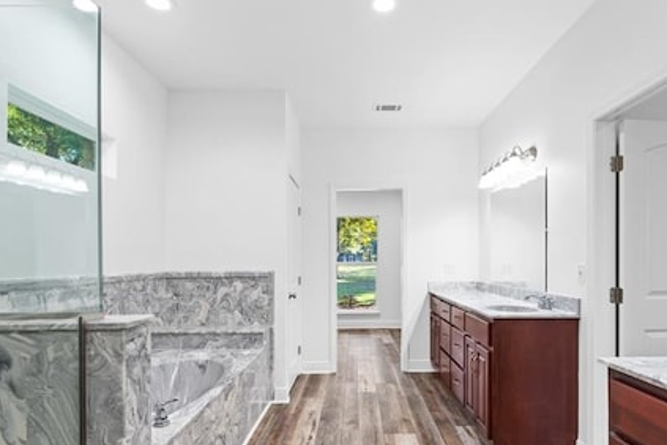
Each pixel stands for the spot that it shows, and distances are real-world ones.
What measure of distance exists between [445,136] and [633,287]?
119 inches

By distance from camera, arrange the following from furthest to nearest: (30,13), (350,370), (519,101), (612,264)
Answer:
(350,370), (519,101), (612,264), (30,13)

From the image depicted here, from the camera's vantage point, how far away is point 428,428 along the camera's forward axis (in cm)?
326

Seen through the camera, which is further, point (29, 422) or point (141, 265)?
point (141, 265)

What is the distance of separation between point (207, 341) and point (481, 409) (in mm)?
2212

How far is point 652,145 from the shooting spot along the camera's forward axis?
254cm

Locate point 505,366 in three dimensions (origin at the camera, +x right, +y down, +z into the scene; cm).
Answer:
(108, 90, 278)

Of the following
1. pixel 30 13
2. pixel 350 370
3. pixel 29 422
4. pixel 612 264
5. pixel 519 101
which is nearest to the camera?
pixel 29 422

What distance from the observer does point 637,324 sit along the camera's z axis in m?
2.48

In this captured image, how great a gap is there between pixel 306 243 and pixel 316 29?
2.47 m

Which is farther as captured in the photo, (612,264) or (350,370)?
(350,370)

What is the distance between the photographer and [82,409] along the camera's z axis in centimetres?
144

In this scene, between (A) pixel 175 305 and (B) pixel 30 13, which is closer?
(B) pixel 30 13

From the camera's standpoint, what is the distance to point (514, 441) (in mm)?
2716

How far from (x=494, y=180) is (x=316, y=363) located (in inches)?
104

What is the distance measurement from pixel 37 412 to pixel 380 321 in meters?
7.17

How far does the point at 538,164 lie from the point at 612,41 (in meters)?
1.13

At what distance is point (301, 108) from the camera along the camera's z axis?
4.60 meters

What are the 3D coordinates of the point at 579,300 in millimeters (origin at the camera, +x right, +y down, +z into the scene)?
(1517, 483, 2738)

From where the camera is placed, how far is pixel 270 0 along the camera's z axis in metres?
2.73

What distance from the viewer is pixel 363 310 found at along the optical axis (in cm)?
836

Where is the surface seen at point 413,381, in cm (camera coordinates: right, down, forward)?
(83, 162, 458)

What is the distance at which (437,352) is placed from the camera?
454 cm
